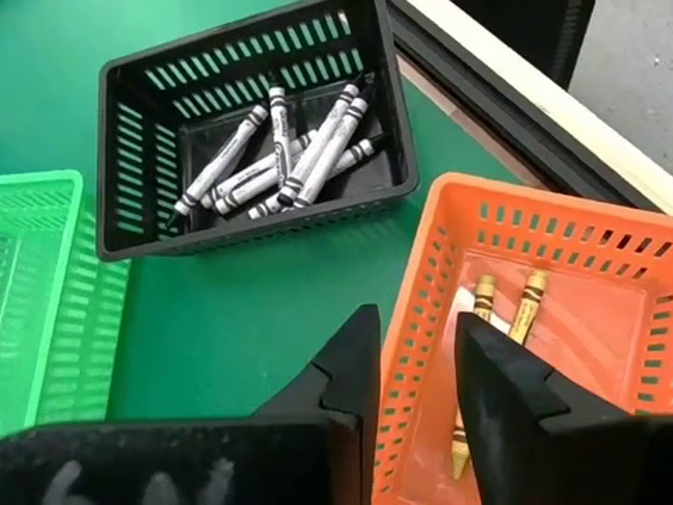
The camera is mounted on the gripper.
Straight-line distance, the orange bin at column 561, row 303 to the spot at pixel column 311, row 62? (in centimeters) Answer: 18.4 cm.
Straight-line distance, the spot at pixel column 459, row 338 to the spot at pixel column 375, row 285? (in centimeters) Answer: 13.9 cm.
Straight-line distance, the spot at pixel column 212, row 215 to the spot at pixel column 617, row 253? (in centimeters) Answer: 21.1 cm.
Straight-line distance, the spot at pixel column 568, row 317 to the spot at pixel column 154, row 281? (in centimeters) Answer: 22.7 cm.
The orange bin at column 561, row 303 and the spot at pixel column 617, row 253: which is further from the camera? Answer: The orange bin at column 561, row 303.
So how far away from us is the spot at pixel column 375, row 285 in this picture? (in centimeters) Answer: 23.1 cm.
